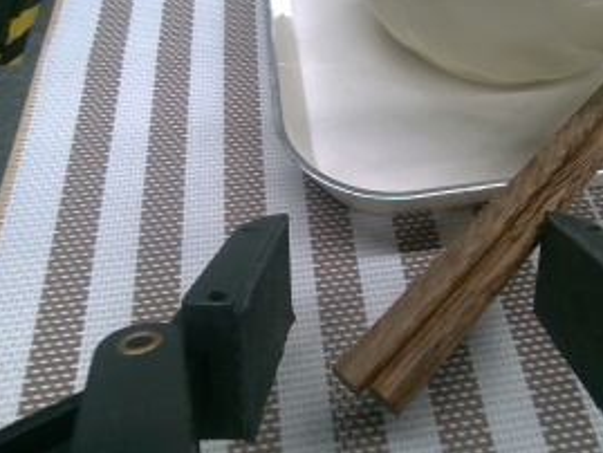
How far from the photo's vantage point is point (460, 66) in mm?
137

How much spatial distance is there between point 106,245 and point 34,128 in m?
0.05

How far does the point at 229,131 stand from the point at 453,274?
0.09 m

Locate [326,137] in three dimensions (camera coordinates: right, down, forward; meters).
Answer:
(0.008, -0.027, 0.146)

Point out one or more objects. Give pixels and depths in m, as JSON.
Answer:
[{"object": "tray", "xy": [384, 142], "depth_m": 0.143}, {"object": "bowl", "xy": [518, 7], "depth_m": 0.105}, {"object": "chopsticks", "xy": [518, 223], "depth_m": 0.089}]

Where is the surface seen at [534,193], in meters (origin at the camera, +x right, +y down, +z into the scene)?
(0.046, -0.006, 0.092)

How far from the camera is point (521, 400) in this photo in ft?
0.34

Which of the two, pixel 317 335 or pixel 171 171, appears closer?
pixel 317 335

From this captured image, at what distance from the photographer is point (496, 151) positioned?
0.14 metres

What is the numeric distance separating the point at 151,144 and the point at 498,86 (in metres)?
0.11

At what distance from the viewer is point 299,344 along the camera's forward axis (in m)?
0.12

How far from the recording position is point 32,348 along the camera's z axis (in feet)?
0.40

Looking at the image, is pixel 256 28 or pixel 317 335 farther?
pixel 256 28

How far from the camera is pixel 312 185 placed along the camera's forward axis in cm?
14.0

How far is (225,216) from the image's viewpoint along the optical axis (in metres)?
0.14

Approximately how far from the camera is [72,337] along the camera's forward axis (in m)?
0.12

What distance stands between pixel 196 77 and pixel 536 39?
10.7cm

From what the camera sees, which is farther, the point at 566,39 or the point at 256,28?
the point at 256,28
